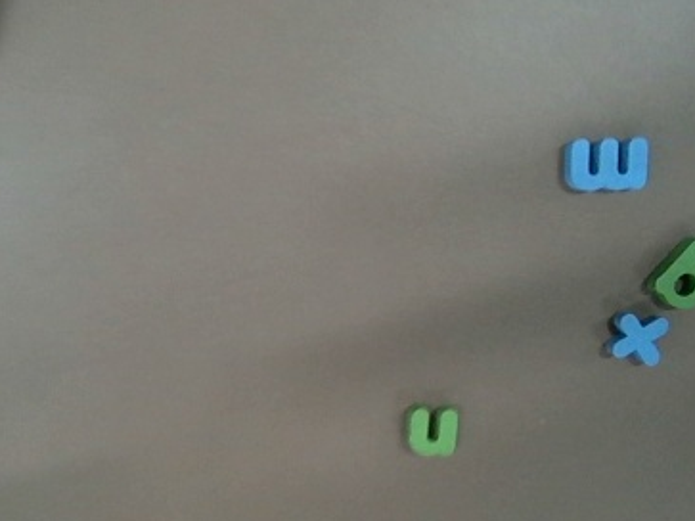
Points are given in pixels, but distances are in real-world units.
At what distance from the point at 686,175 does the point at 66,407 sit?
12.67 inches

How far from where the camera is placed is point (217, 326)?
0.356 m

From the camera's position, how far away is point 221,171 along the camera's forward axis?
0.348 metres

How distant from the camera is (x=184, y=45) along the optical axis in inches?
13.33

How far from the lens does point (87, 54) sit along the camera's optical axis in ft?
1.090

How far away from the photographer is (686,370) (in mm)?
394

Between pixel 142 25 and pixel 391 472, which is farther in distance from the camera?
pixel 391 472

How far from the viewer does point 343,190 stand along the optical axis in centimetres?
35.8

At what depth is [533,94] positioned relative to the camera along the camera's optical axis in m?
0.366

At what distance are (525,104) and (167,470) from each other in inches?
9.78

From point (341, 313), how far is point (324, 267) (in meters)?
0.024

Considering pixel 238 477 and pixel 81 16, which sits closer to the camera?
pixel 81 16

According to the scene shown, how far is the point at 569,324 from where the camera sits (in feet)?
1.254

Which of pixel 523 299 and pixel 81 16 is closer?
pixel 81 16

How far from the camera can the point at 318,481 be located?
1.225 feet

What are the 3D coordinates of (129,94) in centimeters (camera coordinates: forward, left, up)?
(33.7, 10.1, 7.7)

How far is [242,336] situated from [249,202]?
0.214 feet

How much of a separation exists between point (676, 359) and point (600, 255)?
68 millimetres

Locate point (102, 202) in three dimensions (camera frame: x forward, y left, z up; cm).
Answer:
(34.1, 11.6, 2.8)

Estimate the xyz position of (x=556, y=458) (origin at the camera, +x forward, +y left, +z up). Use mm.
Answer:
(390, -105, -101)

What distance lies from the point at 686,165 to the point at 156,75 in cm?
25.6
